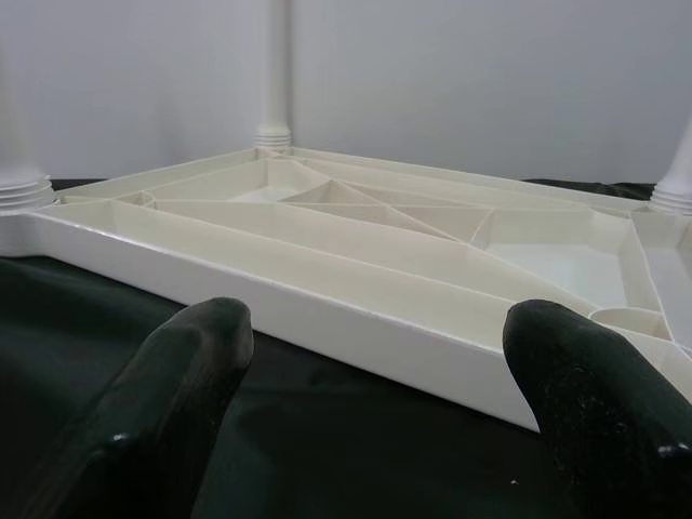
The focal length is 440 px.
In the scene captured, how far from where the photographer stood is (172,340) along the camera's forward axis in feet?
0.240

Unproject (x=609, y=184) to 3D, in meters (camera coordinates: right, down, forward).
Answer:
(0.445, -0.127, 0.746)

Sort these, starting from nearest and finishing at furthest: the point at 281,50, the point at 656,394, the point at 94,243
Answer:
1. the point at 656,394
2. the point at 94,243
3. the point at 281,50

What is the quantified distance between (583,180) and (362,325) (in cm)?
65.2

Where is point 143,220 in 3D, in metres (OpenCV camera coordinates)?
(-0.165, -0.031, 0.352)

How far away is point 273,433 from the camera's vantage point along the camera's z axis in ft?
0.652

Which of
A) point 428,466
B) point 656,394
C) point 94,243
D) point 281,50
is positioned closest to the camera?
point 656,394

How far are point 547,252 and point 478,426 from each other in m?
0.250

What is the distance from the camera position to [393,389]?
23.4cm

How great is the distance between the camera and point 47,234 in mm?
330

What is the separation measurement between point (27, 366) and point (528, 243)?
1.319 feet

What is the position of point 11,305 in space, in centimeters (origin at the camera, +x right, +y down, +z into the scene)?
(-21.5, 3.0, 27.8)

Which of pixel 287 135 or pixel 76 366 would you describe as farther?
pixel 287 135

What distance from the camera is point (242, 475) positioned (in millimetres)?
176

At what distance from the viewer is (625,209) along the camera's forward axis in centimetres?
44.9

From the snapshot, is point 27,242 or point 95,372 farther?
point 27,242

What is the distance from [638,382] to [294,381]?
19.0cm

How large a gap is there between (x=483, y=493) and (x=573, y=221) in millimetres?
326

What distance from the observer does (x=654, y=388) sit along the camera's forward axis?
0.209 feet

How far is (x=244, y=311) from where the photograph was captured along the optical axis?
3.87 inches

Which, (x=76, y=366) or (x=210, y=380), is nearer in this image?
(x=210, y=380)

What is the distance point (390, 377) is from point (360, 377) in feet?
0.054

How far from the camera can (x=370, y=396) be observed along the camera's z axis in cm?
22.8
